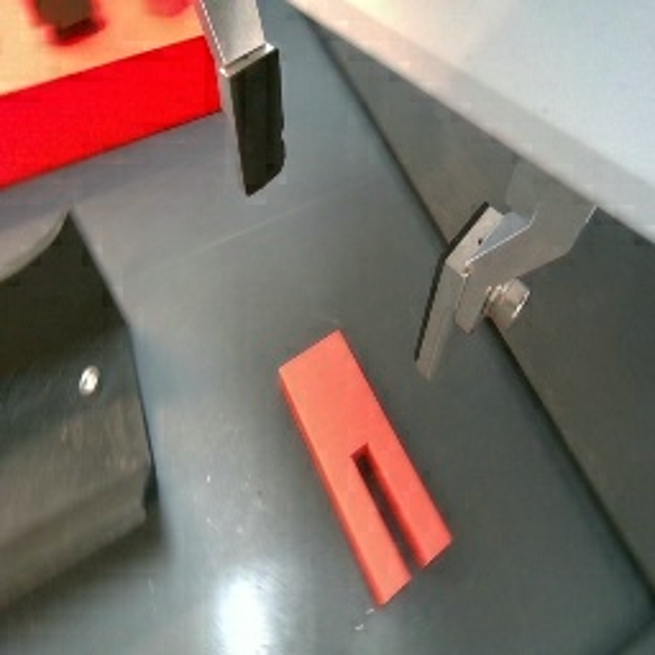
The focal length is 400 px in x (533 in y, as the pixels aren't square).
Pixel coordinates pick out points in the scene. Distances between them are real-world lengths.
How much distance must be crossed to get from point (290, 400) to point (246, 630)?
0.275 feet

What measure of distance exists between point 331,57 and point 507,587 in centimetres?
34.3

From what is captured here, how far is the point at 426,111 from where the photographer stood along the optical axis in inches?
11.37

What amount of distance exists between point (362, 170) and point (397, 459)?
0.177 metres

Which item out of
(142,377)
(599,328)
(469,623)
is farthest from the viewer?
(142,377)

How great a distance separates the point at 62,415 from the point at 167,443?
0.187 ft

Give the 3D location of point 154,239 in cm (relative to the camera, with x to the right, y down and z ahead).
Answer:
(-11.4, -4.6, 27.4)

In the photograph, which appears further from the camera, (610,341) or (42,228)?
(42,228)

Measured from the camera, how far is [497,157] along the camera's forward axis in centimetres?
25.0

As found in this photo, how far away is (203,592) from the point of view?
0.187 m

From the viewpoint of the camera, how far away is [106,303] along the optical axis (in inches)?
8.72

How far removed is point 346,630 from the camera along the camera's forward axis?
0.182 metres

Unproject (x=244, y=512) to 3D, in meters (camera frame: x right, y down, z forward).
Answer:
(-0.038, 0.071, 0.202)

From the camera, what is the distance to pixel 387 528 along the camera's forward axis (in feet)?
0.659

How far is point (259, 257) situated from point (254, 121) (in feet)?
0.447

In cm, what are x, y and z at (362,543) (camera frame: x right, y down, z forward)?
(1.9, 7.5, 18.3)

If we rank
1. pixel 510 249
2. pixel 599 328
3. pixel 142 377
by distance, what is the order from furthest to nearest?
pixel 142 377
pixel 599 328
pixel 510 249

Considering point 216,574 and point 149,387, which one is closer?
point 216,574

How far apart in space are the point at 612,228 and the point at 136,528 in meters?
0.268

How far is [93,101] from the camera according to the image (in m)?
0.283

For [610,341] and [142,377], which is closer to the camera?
[610,341]

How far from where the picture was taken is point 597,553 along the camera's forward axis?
0.199 m

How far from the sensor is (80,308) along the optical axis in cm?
21.5
